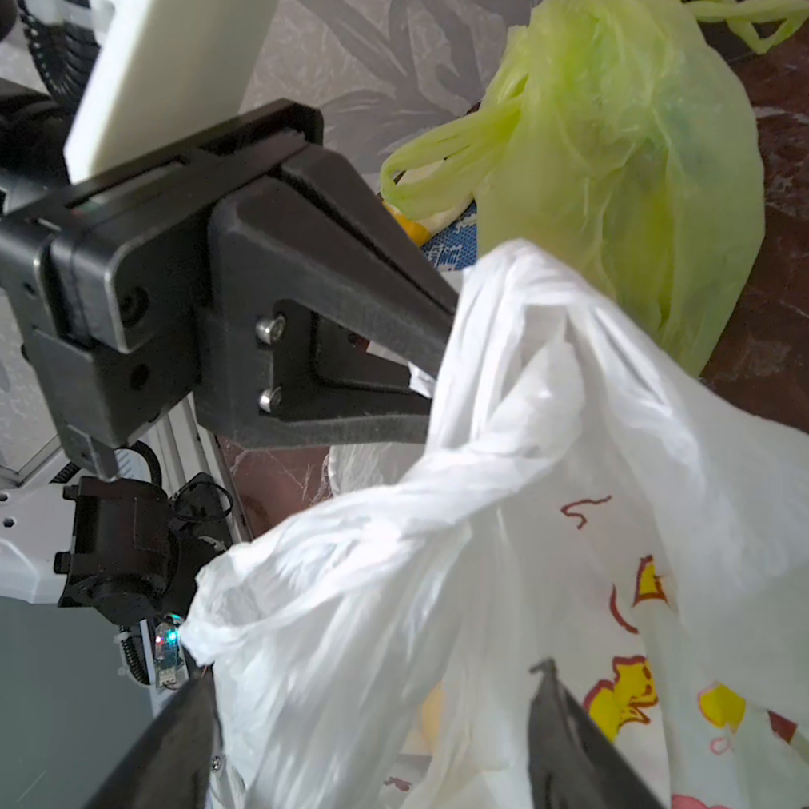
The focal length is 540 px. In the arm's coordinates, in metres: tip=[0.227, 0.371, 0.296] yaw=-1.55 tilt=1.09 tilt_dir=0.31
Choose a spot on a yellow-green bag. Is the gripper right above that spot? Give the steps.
Yellow-green bag: pixel (605, 159)
Where the gripper would land: (604, 735)
Error right in the picture ≈ 0.074 m
Error up in the picture ≈ 0.261 m
Picture right, in the arm's axes = (cos(yaw), sin(yaw)) = (cos(-1.55), sin(-1.55)) = (0.021, -1.000)
Picture up, in the arm's axes = (-sin(yaw), cos(yaw)) = (1.000, 0.021)
Move = error right × picture right + error up × picture up = 0.074 × (0.021, -1.000) + 0.261 × (1.000, 0.021) = (0.263, -0.069) m
New position = tip + move = (0.227, 0.371) + (0.263, -0.069) = (0.490, 0.302) m
Distance to move = √(0.263² + (-0.069)²) = 0.272 m
Lined up (within 0.02 m)? 0.272 ≥ 0.02, so no
